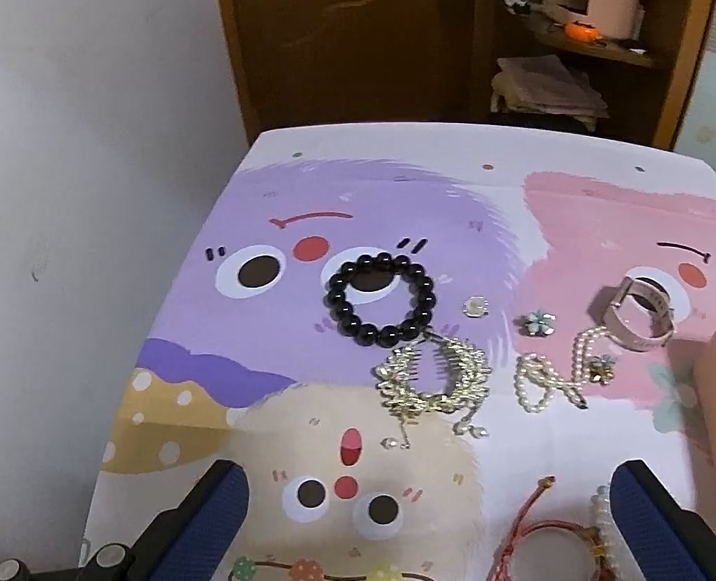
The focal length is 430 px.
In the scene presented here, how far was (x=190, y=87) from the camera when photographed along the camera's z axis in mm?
1175

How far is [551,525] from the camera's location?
20.5cm

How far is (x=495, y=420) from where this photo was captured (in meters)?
0.261

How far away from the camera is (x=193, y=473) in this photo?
259mm

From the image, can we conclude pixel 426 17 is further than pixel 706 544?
Yes

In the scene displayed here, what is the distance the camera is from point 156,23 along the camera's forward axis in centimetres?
92.9

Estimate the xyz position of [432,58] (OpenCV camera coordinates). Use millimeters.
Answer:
(231, -829, 1367)

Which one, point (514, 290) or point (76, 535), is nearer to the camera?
point (514, 290)

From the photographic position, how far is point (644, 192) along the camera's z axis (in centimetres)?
42.8

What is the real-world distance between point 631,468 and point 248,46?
5.481 ft

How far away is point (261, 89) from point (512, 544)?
166.3cm

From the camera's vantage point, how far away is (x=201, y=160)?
1.311m

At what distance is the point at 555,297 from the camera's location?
1.075ft

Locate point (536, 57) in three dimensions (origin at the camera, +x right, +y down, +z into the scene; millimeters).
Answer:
(562, -813, 1228)

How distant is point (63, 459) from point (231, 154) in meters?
1.187

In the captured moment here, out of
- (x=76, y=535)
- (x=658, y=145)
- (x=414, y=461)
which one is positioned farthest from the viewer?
(x=658, y=145)

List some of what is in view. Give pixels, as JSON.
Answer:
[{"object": "gold leaf bracelet", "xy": [435, 381]}, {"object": "red bracelet", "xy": [549, 570]}, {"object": "black bead bracelet", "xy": [379, 301]}, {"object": "pearl necklace", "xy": [549, 375]}]

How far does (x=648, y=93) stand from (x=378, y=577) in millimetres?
1108
